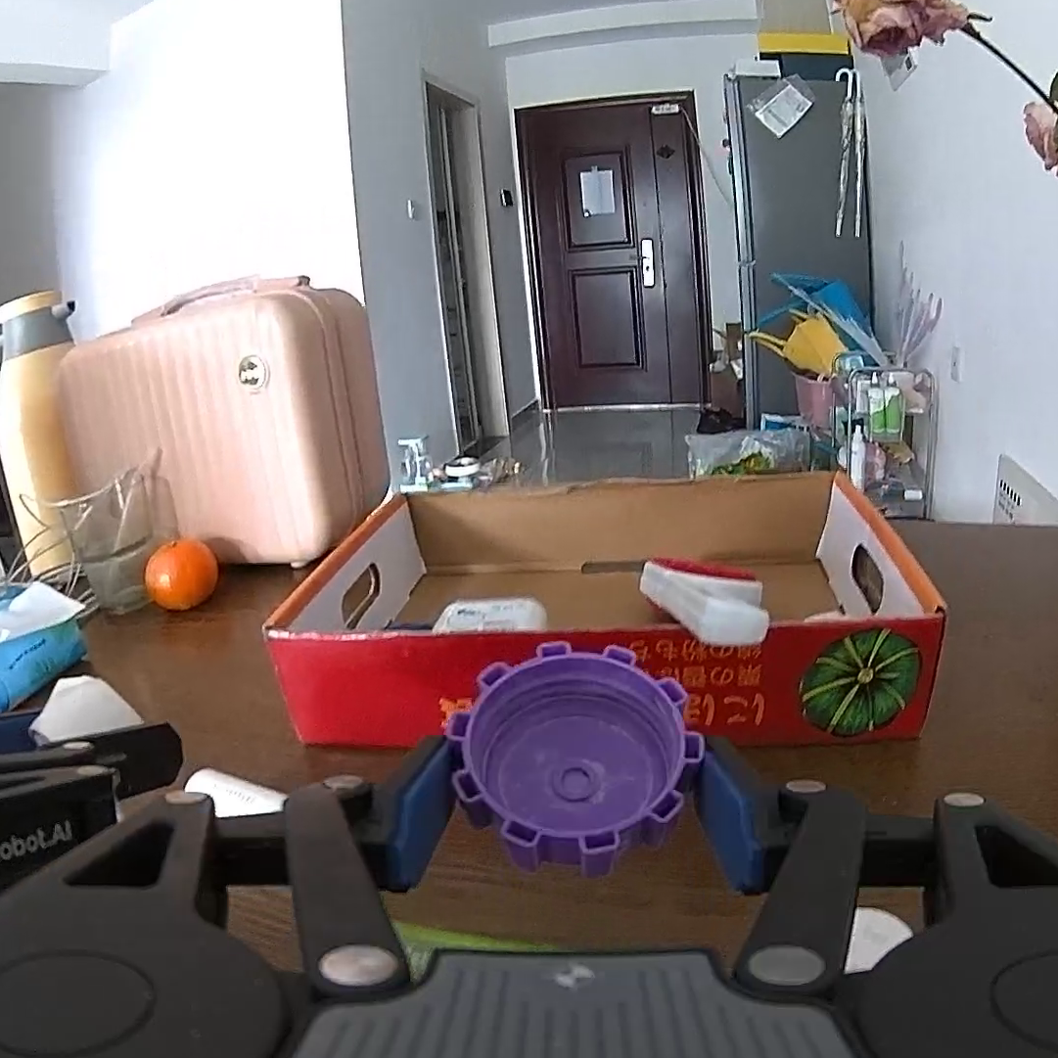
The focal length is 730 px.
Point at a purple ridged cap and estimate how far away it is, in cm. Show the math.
Pixel: (575, 751)
Edge pixels: (478, 694), (674, 824)
Apparent span = sqrt((674 - 478)**2 + (824 - 694)**2) = 235 px
True span ~ 4.6 cm
Distance from the camera = focal length * true span / apparent span = 730 * 4.6 / 235 = 14.3 cm
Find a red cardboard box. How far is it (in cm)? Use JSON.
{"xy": [848, 658], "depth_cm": 31.1}
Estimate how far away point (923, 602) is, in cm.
32.0
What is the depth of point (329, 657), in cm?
33.8
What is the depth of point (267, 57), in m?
2.228
